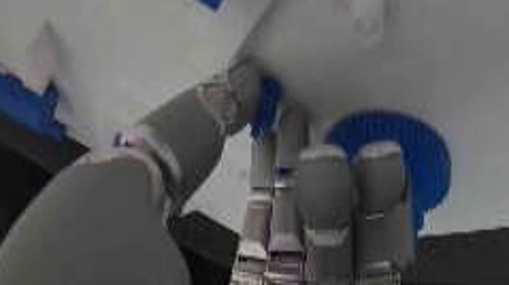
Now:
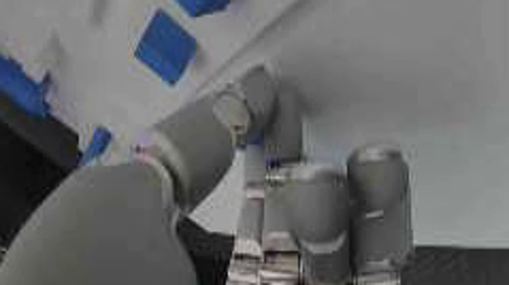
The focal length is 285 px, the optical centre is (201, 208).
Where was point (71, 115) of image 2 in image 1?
[89, 131]
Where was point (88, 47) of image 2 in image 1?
[89, 25]
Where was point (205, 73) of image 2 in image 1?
out of view
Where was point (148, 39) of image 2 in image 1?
out of view
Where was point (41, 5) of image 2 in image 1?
out of view
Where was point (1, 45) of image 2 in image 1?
out of view
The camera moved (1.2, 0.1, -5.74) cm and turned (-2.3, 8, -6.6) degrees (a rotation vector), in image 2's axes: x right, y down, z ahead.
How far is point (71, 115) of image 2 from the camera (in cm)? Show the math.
Same point in image 1: (89, 131)
Lens distortion: too large to triangulate
Depth: about 29.7 cm
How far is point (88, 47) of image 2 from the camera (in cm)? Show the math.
Same point in image 1: (89, 25)
Lens distortion: too large to triangulate
Depth: about 17.1 cm
